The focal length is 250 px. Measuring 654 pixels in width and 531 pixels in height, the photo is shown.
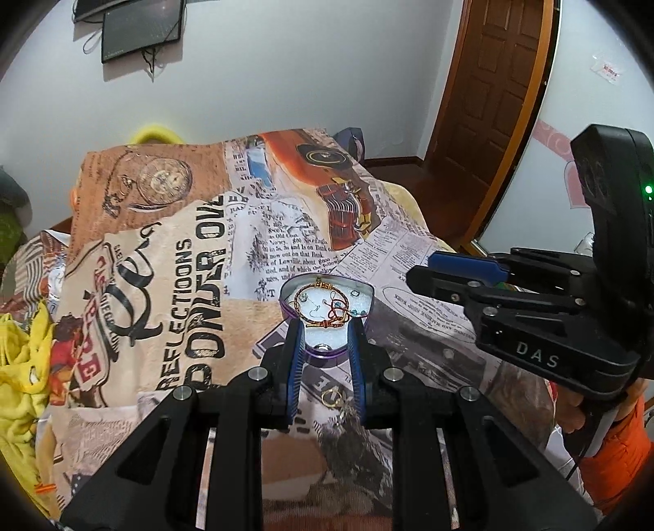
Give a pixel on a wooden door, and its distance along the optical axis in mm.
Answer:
[495,98], 1179 mm

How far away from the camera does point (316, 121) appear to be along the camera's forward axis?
53.93 inches

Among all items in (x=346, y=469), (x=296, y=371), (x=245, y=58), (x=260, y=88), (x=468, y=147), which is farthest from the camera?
(x=468, y=147)

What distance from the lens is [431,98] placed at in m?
1.63

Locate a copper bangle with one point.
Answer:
(304,291)

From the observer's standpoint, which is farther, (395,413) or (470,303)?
(470,303)

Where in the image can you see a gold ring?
(330, 396)

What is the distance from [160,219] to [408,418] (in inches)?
18.41

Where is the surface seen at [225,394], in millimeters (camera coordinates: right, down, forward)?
(-31, 40, 65)

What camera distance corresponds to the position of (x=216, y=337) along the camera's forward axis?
21.1 centimetres

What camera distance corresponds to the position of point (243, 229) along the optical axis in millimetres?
309

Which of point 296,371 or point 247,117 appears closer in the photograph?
point 296,371

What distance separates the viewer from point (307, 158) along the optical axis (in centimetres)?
62.2

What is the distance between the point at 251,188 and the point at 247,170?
0.17 m

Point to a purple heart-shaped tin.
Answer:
[367,293]

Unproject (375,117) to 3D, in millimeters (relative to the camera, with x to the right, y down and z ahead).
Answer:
(338, -1039, 1553)

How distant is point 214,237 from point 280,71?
4.011ft

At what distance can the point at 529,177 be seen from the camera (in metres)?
0.81

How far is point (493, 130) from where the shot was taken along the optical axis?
1.31 m

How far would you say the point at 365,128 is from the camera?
158.8 cm

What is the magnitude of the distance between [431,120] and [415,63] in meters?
0.55
